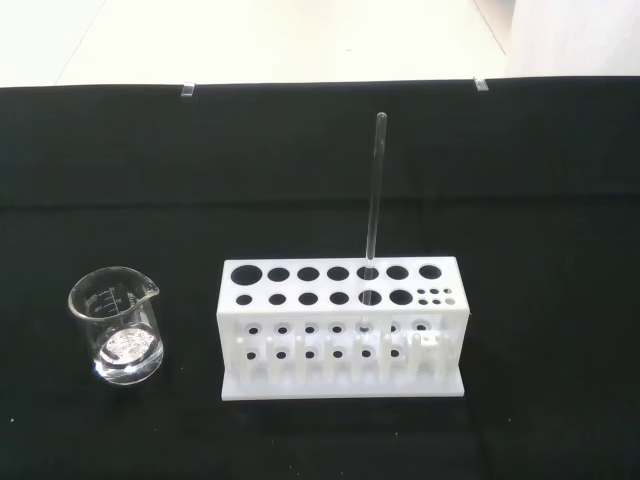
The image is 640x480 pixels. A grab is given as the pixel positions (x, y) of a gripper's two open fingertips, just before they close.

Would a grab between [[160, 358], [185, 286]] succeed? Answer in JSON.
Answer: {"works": false, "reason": "slips"}

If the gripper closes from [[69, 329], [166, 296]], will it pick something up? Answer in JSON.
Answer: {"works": true}

